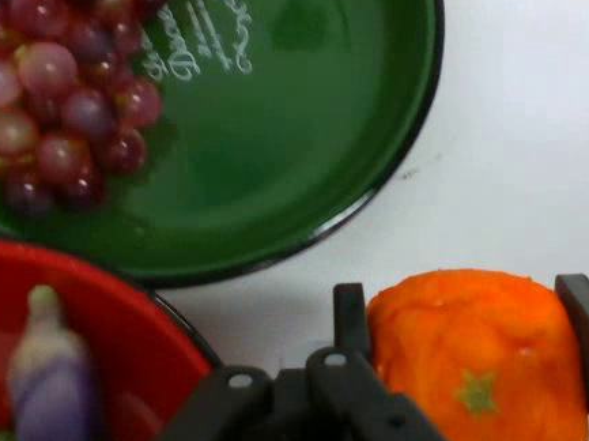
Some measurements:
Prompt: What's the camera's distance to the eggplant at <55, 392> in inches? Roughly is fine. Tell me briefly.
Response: Its depth is about 12 inches.

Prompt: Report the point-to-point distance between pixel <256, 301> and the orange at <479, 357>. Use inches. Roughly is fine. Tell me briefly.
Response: 7 inches or so.

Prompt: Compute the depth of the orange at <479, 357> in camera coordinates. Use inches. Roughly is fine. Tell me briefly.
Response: It's 7 inches away.

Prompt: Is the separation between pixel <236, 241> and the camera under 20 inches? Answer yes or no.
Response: Yes

